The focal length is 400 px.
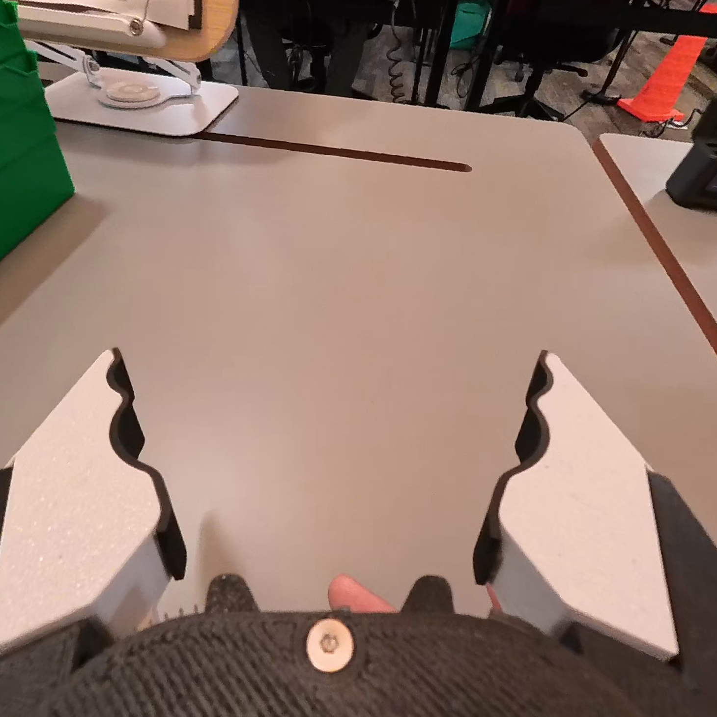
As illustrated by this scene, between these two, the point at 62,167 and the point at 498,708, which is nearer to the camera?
the point at 498,708

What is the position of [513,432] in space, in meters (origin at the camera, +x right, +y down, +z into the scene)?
(0.089, 0.044, 0.236)

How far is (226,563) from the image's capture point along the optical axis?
0.565 feet

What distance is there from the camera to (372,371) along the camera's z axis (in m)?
0.253

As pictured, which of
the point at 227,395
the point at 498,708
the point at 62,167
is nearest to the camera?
the point at 498,708

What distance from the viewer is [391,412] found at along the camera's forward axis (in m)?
0.235

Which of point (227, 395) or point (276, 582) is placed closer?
point (276, 582)

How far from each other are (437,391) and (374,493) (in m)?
0.078

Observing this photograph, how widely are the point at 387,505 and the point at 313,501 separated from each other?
3.7 cm

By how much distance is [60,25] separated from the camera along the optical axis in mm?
327

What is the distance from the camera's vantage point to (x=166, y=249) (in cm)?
31.0

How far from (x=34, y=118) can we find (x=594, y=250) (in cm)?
46.7

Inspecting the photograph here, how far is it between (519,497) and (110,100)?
23.69 inches

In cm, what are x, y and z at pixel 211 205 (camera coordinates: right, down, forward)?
(-13.5, -13.9, 35.7)

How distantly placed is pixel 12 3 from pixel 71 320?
0.695 feet

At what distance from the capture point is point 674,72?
2537 mm

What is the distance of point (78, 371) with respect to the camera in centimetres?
22.7

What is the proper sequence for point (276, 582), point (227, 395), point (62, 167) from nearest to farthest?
1. point (276, 582)
2. point (227, 395)
3. point (62, 167)

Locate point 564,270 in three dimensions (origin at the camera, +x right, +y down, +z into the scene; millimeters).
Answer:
(171, -72, 347)

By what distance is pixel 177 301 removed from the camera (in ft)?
0.900

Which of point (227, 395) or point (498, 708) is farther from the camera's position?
point (227, 395)

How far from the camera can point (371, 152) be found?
1.498ft

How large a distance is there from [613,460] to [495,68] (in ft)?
12.734
